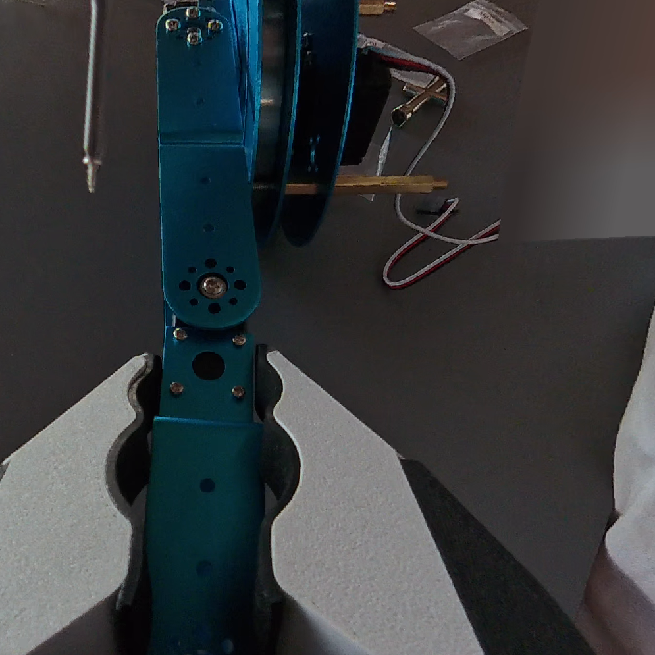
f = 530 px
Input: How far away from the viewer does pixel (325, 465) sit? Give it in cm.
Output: Maybe 9.3 centimetres.
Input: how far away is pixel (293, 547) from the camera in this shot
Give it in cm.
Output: The depth is 7.5 centimetres.
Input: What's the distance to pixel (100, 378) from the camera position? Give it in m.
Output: I'd estimate 0.201 metres.
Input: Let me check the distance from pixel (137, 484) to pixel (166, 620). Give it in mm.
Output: The distance is about 27 millimetres.
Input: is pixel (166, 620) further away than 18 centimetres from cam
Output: no
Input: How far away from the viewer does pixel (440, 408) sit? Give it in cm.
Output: Somewhere near 23.0 centimetres.
